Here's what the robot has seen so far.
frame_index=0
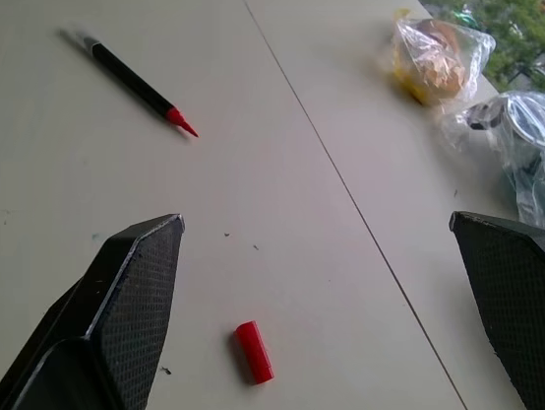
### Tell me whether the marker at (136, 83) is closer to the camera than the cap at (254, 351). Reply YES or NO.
NO

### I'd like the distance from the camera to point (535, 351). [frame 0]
roughly 7.1 cm

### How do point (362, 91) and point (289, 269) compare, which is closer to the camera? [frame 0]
point (289, 269)

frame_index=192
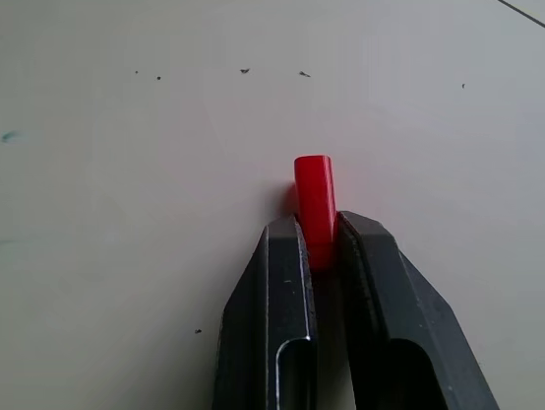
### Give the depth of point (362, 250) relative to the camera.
roughly 7.5 cm

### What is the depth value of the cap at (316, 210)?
roughly 9.6 cm

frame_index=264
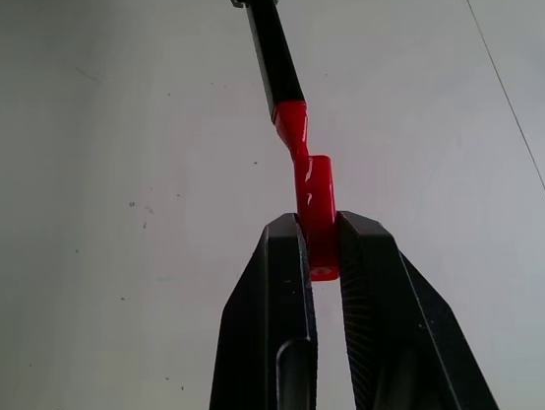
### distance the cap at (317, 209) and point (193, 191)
roughly 9.2 cm

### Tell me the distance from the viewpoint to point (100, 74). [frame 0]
roughly 29.1 cm

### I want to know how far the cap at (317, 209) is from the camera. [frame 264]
roughly 10.0 cm

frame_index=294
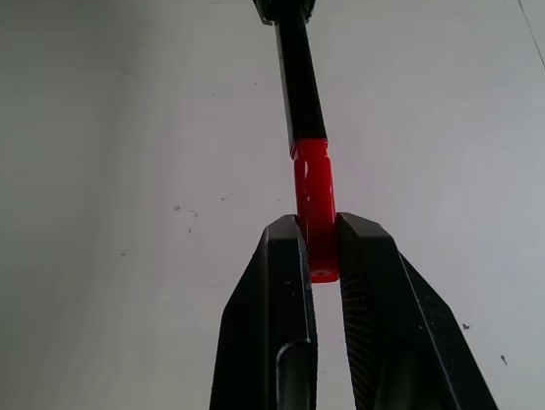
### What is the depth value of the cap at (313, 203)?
roughly 9.9 cm

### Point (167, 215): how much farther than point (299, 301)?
roughly 11.7 cm

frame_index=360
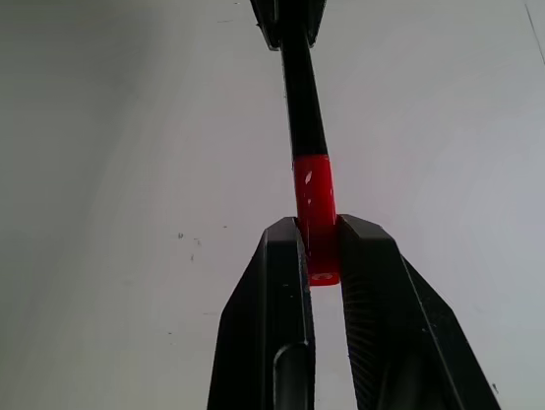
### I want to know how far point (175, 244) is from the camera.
roughly 15.4 cm

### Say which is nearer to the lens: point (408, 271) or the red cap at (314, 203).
point (408, 271)

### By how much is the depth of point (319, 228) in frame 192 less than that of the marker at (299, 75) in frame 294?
2.0 cm

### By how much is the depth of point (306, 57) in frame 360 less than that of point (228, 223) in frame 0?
13.5 cm

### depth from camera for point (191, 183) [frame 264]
roughly 17.9 cm

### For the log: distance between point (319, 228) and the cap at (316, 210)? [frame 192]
roughly 0.5 cm

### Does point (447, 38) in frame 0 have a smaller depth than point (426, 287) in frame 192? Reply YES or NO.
NO

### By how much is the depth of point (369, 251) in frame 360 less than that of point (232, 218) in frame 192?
3.6 cm

